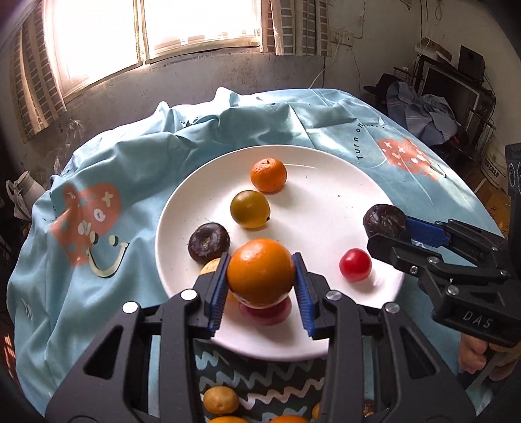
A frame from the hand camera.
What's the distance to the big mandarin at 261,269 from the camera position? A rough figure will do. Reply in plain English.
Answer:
Its depth is about 4 in.
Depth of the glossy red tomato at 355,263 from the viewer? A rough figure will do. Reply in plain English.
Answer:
Approximately 6 in.
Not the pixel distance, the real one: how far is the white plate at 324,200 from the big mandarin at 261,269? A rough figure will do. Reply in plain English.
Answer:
Close to 7 in.
